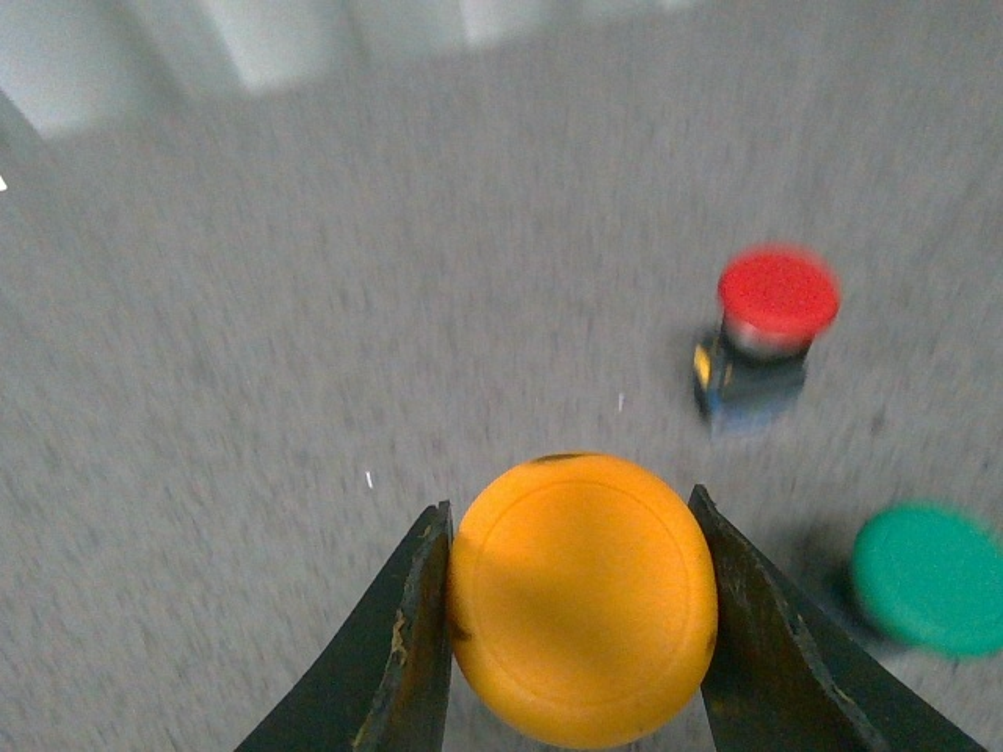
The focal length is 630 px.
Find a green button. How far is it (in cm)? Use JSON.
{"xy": [928, 563], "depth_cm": 15.2}
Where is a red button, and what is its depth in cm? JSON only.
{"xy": [778, 290], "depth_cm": 20.0}
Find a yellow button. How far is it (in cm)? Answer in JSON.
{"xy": [583, 596], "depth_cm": 8.2}
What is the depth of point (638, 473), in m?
0.088
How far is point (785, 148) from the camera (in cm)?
34.8
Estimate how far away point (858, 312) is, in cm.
28.2
